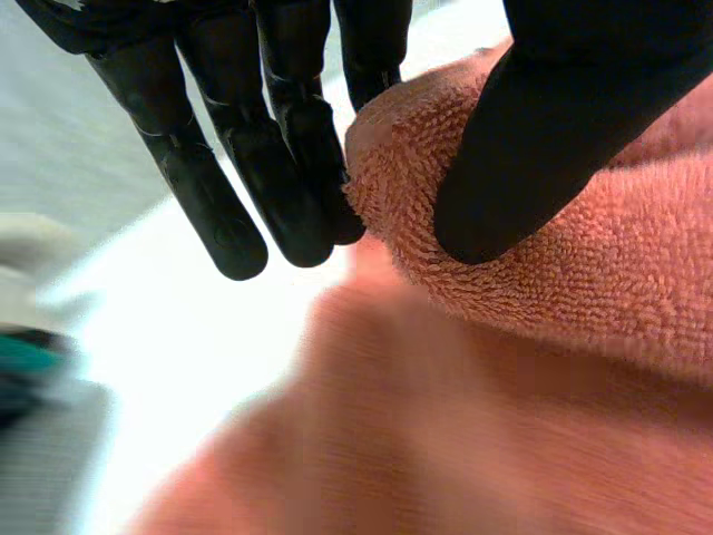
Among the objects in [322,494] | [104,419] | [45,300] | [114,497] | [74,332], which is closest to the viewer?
[322,494]

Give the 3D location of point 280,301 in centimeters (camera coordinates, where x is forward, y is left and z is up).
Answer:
(25.4, 4.5, -1.8)

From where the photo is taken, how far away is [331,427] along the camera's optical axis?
0.169 meters

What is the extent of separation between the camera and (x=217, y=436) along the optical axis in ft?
0.619

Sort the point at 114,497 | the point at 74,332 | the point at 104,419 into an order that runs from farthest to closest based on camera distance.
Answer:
the point at 74,332 > the point at 104,419 > the point at 114,497

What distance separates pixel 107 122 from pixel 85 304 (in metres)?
0.259

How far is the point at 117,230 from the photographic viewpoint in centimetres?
56.2

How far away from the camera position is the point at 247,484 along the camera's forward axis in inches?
6.47

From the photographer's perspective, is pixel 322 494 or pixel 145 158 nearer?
pixel 322 494

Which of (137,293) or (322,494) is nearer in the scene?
(322,494)

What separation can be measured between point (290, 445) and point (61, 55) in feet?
1.798

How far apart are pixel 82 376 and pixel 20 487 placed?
0.120 meters

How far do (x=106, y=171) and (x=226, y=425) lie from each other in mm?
476

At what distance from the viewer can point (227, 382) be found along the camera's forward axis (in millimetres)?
217

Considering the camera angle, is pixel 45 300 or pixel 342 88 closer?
pixel 45 300

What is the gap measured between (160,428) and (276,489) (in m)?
0.084

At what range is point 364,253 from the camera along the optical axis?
25.5 cm

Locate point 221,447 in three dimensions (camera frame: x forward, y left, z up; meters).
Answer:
(0.183, 0.057, -0.074)

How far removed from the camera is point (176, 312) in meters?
0.301

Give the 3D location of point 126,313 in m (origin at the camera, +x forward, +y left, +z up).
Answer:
(0.338, 0.180, -0.033)

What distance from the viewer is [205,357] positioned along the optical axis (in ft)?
0.798

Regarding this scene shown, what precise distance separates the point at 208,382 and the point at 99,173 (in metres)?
0.436

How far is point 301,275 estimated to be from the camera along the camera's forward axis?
26.6 centimetres
